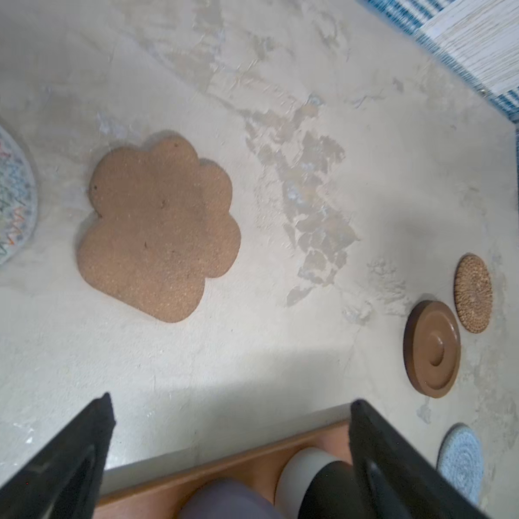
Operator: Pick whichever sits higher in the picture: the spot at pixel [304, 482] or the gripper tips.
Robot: In the picture, the gripper tips appear higher than the spot at pixel [304, 482].
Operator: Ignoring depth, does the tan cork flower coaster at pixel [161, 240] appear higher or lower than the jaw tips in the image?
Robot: In the image, the tan cork flower coaster at pixel [161, 240] appears higher than the jaw tips.
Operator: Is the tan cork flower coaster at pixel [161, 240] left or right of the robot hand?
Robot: Should be left.
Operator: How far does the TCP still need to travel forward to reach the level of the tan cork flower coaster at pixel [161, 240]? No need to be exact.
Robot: Around 13cm forward.
